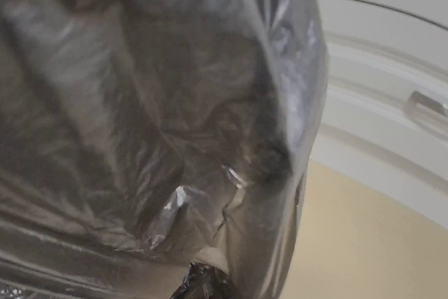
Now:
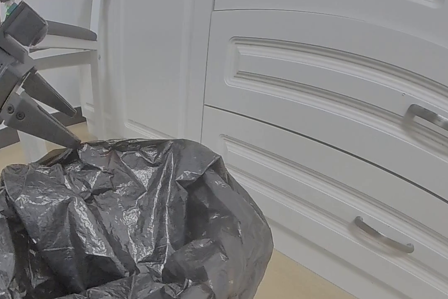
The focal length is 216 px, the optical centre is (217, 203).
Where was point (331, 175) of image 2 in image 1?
[374, 40]
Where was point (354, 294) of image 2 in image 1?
[412, 205]
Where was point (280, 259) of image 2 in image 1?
[318, 169]
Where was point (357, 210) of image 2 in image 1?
[412, 82]
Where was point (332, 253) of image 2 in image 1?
[384, 150]
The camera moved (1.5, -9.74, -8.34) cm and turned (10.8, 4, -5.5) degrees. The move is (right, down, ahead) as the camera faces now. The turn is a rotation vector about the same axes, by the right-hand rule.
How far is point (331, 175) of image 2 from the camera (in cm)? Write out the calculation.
Same point in image 1: (374, 40)
Lens distortion: too large to triangulate
Estimated depth: about 31.7 cm
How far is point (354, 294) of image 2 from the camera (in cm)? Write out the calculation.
Same point in image 1: (412, 205)
Lens distortion: too large to triangulate
Estimated depth: about 37.3 cm
